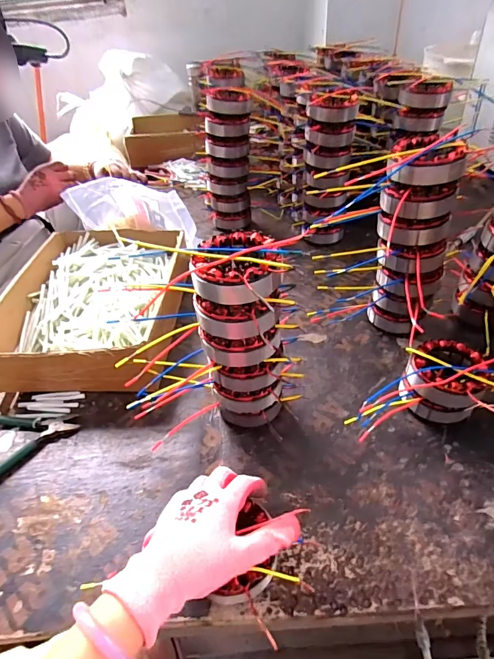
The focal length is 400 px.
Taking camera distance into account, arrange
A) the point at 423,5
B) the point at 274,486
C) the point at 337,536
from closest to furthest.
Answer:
the point at 337,536, the point at 274,486, the point at 423,5

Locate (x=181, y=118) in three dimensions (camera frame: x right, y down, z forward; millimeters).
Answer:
(-210, -681, 1281)

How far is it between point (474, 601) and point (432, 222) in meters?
0.393

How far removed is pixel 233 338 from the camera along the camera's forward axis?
1.297ft

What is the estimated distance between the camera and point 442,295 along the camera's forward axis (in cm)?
63.6

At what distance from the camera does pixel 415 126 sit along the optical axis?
2.305 ft

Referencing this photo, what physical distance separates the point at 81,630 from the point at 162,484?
0.620ft

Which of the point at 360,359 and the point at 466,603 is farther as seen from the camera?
the point at 360,359

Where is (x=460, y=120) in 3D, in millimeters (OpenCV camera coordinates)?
(535, -523, 995)

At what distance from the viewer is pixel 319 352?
0.594 m

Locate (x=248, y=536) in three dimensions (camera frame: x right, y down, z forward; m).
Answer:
(0.002, 0.171, 0.327)

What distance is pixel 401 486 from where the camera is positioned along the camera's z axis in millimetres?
435

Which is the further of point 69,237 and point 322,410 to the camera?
point 69,237

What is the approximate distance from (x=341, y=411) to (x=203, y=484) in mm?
217

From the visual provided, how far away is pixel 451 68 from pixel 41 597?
1.342 metres

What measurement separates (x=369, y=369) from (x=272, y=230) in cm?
46.1

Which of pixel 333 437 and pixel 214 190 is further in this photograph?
pixel 214 190

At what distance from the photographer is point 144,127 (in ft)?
4.173

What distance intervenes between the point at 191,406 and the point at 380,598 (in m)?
0.299

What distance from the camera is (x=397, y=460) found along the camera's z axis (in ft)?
1.499

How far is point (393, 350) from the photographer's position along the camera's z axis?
1.917 ft

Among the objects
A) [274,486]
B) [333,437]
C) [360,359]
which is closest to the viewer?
[274,486]

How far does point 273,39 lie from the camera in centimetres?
164.0
